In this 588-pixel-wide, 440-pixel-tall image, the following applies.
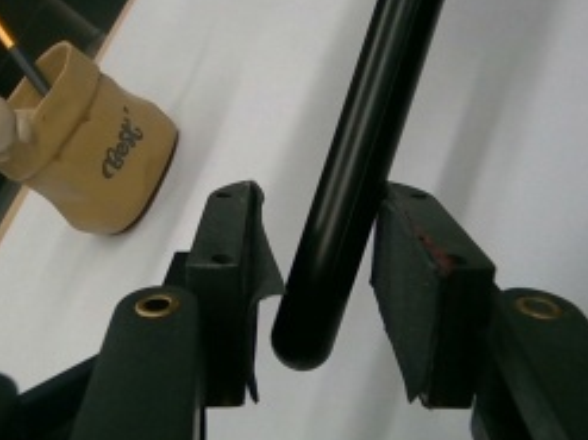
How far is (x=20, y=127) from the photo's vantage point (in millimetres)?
233

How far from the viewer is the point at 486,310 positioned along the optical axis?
7.3 centimetres

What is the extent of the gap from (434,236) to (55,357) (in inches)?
10.07

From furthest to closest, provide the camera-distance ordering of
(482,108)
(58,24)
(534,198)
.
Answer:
1. (58,24)
2. (482,108)
3. (534,198)

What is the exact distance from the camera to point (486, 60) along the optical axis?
0.183 metres

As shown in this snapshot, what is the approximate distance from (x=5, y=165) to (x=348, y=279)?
21.7cm

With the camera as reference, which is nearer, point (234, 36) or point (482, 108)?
point (482, 108)

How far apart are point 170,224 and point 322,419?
0.140 m

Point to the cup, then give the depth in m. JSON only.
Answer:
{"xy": [101, 146], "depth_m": 0.258}

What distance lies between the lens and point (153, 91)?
0.360 meters

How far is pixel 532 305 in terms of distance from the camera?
73 millimetres

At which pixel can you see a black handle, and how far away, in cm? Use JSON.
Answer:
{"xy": [358, 129], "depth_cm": 9.4}

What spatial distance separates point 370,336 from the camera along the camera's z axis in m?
0.161

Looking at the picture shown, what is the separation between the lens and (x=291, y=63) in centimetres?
26.1

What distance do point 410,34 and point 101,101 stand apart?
0.207m

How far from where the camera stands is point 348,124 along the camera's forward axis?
95mm

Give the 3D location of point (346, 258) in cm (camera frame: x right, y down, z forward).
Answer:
(0.9, 0.7, 9.6)

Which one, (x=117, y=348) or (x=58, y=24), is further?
(x=58, y=24)

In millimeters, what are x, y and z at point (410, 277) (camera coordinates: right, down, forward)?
(18, 9, 82)
